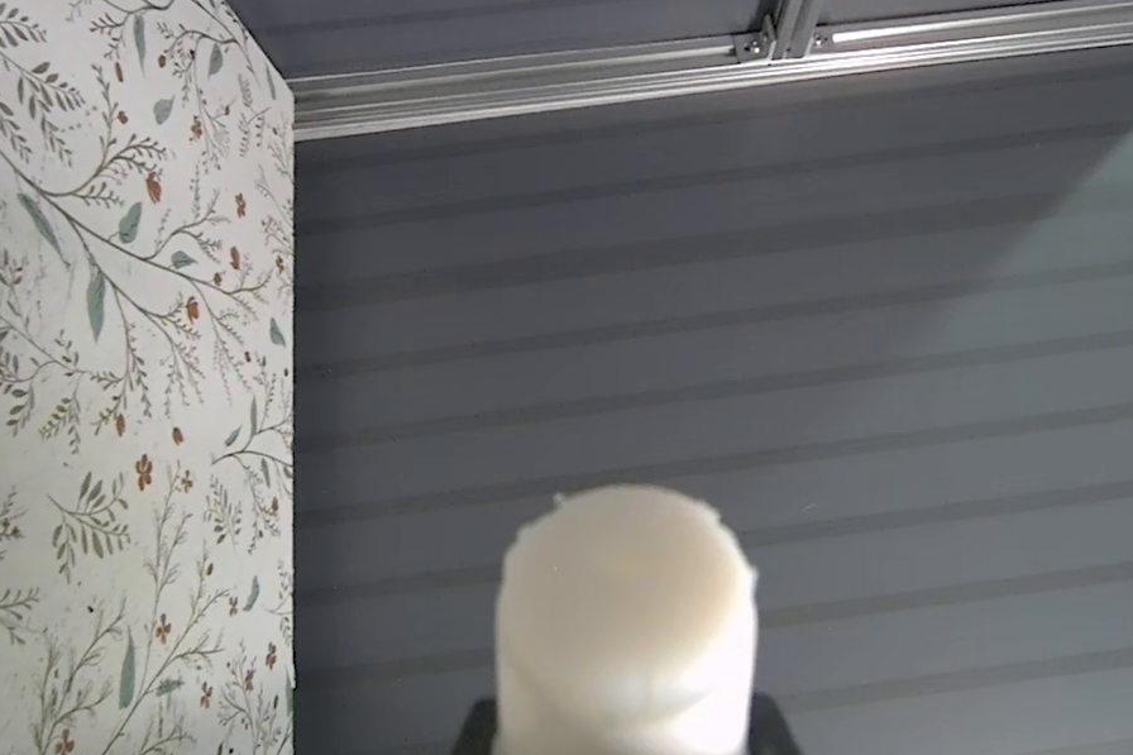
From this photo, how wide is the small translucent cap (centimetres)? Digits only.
2
